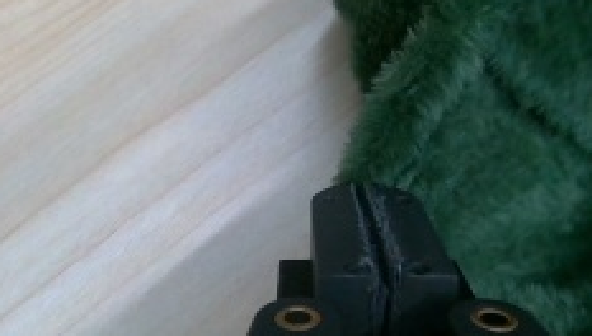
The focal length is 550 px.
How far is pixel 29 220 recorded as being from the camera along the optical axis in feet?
0.401

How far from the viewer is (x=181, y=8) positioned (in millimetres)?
142

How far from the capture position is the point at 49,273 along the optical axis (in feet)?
0.388

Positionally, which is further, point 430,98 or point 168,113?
point 168,113

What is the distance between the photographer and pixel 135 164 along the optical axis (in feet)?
0.417

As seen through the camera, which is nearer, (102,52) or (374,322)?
(374,322)

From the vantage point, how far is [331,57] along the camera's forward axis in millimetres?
138

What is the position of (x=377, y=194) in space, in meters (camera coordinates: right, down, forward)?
(0.014, 0.005, 0.096)

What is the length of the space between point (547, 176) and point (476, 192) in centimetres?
1.6

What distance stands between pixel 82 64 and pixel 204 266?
5.8 cm

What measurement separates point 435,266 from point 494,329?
0.012 m

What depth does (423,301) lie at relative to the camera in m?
0.077

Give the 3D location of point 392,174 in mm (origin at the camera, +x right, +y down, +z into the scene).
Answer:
(18, 1, 100)

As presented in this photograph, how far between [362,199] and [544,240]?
40 millimetres

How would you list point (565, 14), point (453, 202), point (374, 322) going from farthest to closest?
point (565, 14)
point (453, 202)
point (374, 322)

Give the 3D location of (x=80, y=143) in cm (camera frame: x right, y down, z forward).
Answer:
(-4.9, -0.5, 12.9)

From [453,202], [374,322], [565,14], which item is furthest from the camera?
[565,14]

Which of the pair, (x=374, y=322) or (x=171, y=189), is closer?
(x=374, y=322)

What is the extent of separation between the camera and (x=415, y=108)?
9.4 cm

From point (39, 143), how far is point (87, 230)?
2.4cm

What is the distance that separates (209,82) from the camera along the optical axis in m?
0.135

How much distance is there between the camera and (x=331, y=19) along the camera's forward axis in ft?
0.466
